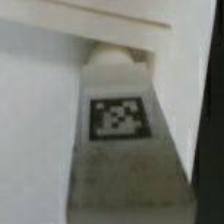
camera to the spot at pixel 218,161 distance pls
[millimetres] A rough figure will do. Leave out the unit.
161

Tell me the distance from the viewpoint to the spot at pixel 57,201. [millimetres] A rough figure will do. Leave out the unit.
157

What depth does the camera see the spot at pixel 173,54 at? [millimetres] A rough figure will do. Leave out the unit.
117

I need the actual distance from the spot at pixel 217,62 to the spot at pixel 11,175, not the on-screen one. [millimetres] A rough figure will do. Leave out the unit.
139

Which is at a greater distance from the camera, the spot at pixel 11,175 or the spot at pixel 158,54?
spot at pixel 11,175

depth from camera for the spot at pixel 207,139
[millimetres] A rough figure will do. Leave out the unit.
157

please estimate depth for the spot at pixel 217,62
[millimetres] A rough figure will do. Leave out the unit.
148

